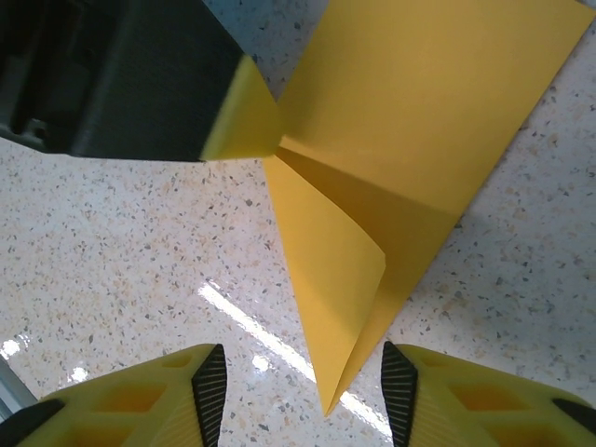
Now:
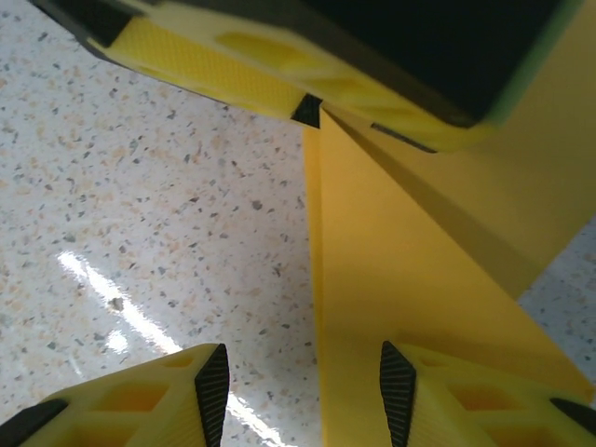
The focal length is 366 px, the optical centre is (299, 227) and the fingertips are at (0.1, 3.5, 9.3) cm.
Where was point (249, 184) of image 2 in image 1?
[242, 189]
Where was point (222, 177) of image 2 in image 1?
[225, 188]
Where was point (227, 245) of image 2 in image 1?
[234, 234]
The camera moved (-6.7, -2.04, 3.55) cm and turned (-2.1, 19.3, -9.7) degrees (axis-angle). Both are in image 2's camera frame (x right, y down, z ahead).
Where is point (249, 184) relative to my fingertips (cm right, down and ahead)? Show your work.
Match in image 1: (242, 189)
Lens distortion: small
Without the rotation = (242, 189) rotated by (2.1, -19.3, 9.7) degrees = (113, 149)
Parallax in x = 113 - 249 = -136 px
Pixels from centre = 113 - 299 = -186 px
Depth = (focal length * move right - pixels from centre * move ahead) / parallax = (366 * (-6.7) - (-186) * 3.55) / (-136) = (-2452.2 - (-660.3)) / (-136) = -1791.9 / (-136) = 13.2 cm
Right of the camera = (x - centre x) * depth / focal length = (249 - 299) * 13.2 / 366 = -1.8 cm
Down from the camera = (y - centre y) * depth / focal length = (184 - 227) * 13.2 / 366 = -1.6 cm
Offset = (right, down, depth) - fingertips = (-1.8, -1.6, 13.2) - (0.1, 3.5, 9.3) = (-1.9, -5.1, 3.9) cm
Between the fingers? no
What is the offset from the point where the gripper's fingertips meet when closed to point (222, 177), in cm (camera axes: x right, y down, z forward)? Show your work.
Match in image 1: (225, 188)
Lens distortion: small
Without the rotation = (225, 188) rotated by (2.1, -19.3, 9.7) degrees = (92, 143)
Parallax in x = 92 - 222 = -130 px
Pixels from centre = 92 - 299 = -207 px
Depth = (focal length * move right - pixels from centre * move ahead) / parallax = (366 * (-6.7) - (-207) * 3.55) / (-130) = (-2452.2 - (-734.85)) / (-130) = -1717.35 / (-130) = 13.2 cm
Right of the camera = (x - centre x) * depth / focal length = (222 - 299) * 13.2 / 366 = -2.8 cm
Down from the camera = (y - centre y) * depth / focal length = (177 - 227) * 13.2 / 366 = -1.8 cm
Offset = (right, down, depth) - fingertips = (-2.8, -1.8, 13.2) - (0.1, 3.5, 9.3) = (-2.9, -5.3, 3.9) cm
Between the fingers? no
